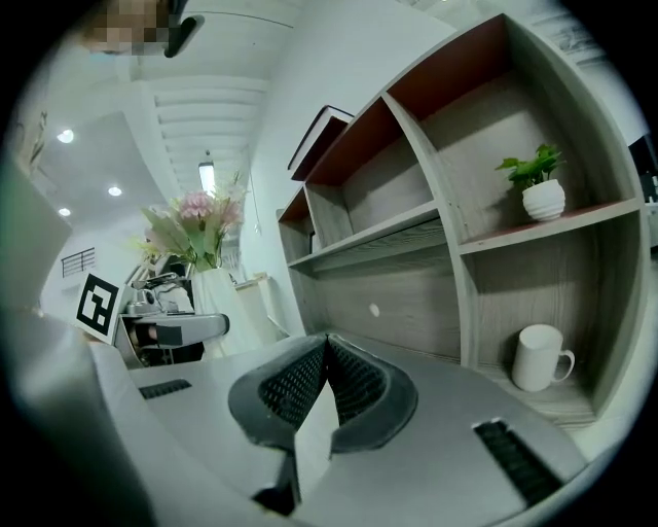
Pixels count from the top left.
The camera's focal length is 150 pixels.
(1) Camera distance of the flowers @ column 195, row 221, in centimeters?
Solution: Around 14.3 cm.
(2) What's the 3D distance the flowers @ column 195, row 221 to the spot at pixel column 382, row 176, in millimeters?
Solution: It comes to 402 mm.
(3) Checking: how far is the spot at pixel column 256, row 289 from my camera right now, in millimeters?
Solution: Around 1162 mm.
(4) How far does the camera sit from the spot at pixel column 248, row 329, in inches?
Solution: Approximately 6.9 in.
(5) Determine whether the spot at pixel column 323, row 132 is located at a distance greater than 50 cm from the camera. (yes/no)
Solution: No.
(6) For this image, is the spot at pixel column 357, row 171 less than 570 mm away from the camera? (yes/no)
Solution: Yes.
